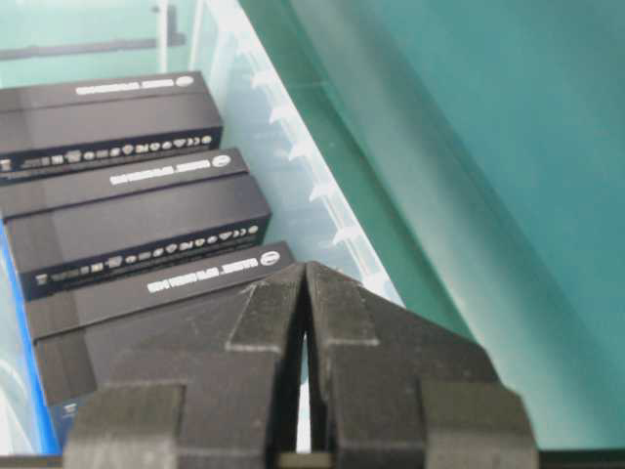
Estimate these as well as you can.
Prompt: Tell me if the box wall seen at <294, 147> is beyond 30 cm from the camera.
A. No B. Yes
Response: B

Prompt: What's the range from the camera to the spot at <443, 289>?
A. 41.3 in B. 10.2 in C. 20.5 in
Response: C

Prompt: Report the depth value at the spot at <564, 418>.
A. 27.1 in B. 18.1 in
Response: B

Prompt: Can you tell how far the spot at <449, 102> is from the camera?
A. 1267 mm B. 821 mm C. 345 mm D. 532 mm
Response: D

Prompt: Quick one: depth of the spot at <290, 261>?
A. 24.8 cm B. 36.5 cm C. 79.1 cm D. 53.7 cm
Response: B

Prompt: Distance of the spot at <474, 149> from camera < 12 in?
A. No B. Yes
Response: A

